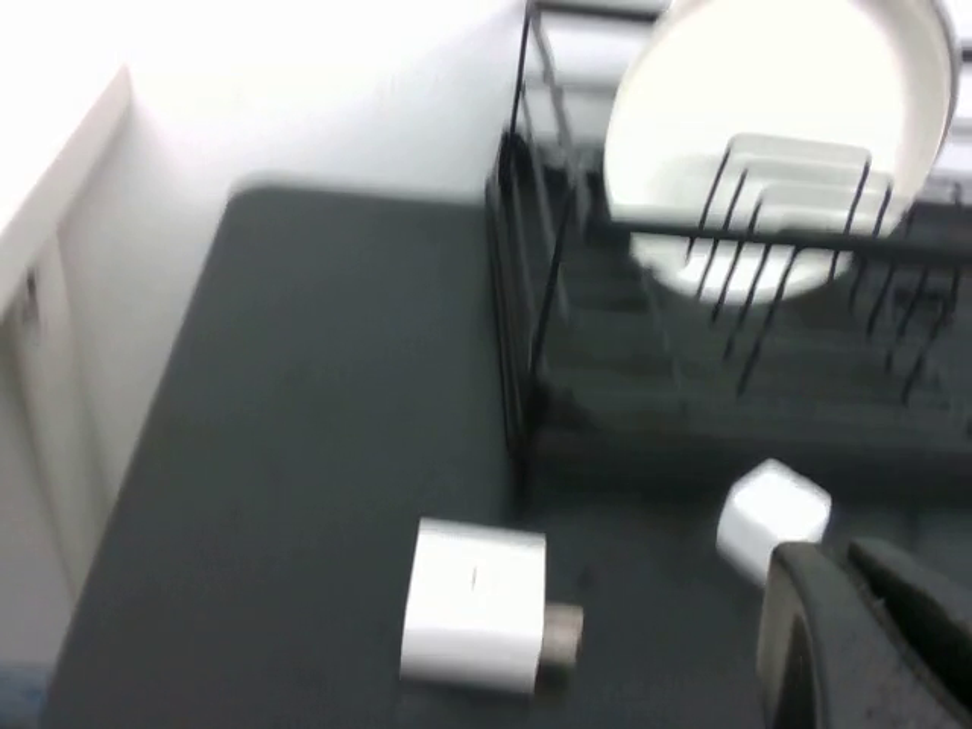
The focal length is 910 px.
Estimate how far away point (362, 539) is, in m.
0.423
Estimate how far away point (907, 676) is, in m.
0.080
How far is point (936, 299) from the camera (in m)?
0.611
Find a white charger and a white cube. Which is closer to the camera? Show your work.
White charger: at (474, 603), depth ≈ 36.2 cm
White cube: at (770, 518), depth ≈ 42.2 cm
Compare the depths: 36.2 < 42.2
Answer: white charger
